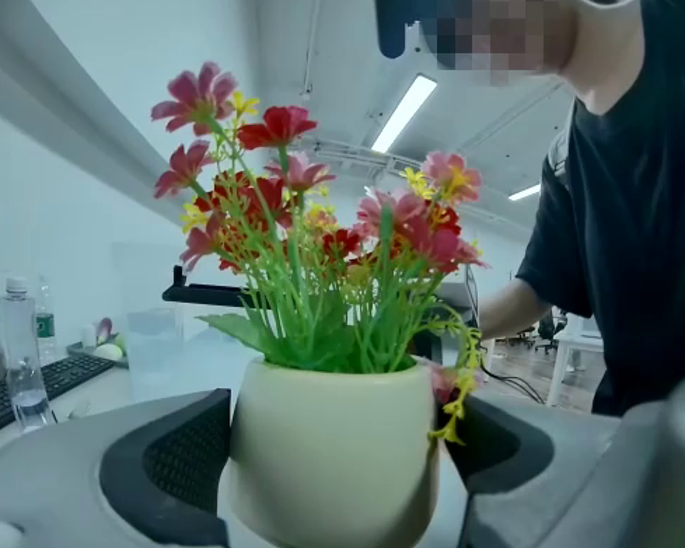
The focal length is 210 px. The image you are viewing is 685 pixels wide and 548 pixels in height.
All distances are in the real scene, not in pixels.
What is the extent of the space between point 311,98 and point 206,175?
199.5 cm

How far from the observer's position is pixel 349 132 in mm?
2857

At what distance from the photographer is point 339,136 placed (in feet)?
9.689

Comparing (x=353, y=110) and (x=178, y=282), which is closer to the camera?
(x=178, y=282)

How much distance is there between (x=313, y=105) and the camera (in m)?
2.363

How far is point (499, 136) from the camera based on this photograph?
2.623m

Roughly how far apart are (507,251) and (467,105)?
12.273ft

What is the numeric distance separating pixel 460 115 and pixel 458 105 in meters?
0.186

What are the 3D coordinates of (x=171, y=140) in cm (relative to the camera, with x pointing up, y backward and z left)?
(59.4, -69.5, 74.4)

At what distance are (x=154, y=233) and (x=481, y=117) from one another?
3703 mm

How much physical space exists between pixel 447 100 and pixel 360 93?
109.7 centimetres

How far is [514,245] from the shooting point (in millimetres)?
4482

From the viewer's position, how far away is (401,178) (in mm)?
3258

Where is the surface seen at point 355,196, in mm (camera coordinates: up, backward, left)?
(1404, -3730, -226)

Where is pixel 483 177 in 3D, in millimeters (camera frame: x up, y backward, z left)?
(2083, -3788, -2971)

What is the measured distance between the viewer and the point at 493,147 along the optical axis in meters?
2.907

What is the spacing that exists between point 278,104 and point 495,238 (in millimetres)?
5055

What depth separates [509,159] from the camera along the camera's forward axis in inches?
120.22

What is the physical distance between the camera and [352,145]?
276.1 centimetres
